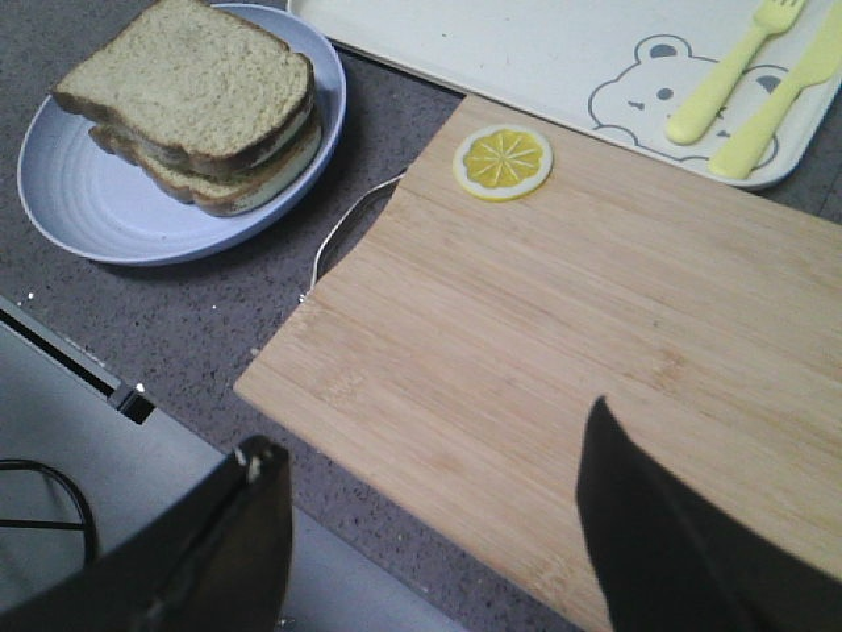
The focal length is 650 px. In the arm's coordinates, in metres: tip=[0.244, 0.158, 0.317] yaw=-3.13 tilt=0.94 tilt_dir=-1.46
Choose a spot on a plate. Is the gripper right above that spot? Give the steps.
Plate: at (92, 203)
Where the gripper would land: (499, 625)
Error right in the picture ≈ -0.254 m
Error up in the picture ≈ 0.264 m
Picture right, in the arm's axes = (cos(yaw), sin(yaw)) = (cos(-3.13), sin(-3.13)) = (-1.000, -0.012)
Picture up, in the arm's axes = (-sin(yaw), cos(yaw)) = (0.012, -1.000)
Move = error right × picture right + error up × picture up = -0.254 × (-1.000, -0.012) + 0.264 × (0.012, -1.000) = (0.257, -0.261) m
New position = tip + move = (0.244, 0.158) + (0.257, -0.261) = (0.501, -0.103) m
Distance to move = √(0.257² + (-0.261)²) = 0.366 m
Lined up (within 0.02 m)? 0.366 ≥ 0.02, so no
